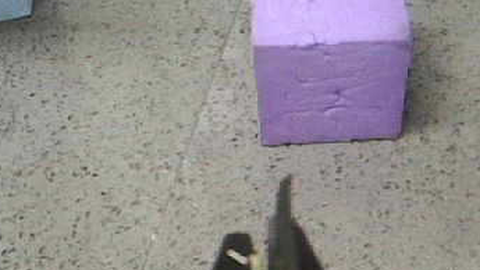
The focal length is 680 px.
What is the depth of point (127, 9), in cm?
35.6
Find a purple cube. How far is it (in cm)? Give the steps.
Pixel: (333, 31)
Opposite edges: (253, 45), (411, 38)
Size in the image = sqrt((411 - 253)^2 + (45 - 38)^2) = 158 px
Real size ≈ 5.7 cm
Depth = focal length * real size / size in the image = 680 * 5.7 / 158 = 24.5 cm
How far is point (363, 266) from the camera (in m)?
0.251
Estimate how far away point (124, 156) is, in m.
0.293
